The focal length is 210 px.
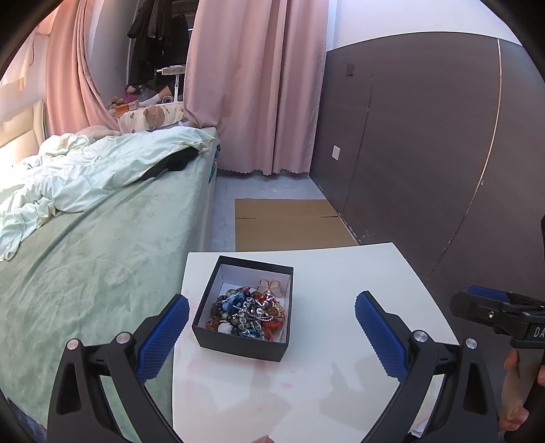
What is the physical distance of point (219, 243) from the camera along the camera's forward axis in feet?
3.485

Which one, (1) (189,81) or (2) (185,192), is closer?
(2) (185,192)

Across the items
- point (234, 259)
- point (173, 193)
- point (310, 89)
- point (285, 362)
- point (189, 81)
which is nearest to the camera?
point (285, 362)

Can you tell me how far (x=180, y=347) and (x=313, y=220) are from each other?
116.4 cm

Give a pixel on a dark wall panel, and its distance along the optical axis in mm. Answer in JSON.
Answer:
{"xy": [425, 136], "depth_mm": 595}

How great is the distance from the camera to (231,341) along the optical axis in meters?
0.201

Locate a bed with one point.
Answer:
(85, 245)

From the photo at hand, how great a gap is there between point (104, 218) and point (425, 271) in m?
1.092

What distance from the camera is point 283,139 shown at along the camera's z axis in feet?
5.091

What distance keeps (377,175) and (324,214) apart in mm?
501

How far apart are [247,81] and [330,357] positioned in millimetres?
1610

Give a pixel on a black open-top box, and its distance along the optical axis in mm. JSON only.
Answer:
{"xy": [238, 344], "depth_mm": 203}

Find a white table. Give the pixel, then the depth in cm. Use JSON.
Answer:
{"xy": [340, 307], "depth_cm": 30.1}

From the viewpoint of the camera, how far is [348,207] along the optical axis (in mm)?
1253

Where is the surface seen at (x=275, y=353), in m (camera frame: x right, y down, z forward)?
(0.003, 0.137, 0.211)

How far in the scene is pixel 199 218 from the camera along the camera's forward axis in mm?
590

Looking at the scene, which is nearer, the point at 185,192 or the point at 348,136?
the point at 185,192

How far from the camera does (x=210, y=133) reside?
123.6cm

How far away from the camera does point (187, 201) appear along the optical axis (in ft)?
1.750

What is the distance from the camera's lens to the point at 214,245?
41.28 inches

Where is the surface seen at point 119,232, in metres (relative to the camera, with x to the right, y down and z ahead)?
(-0.348, -0.003, 0.386)
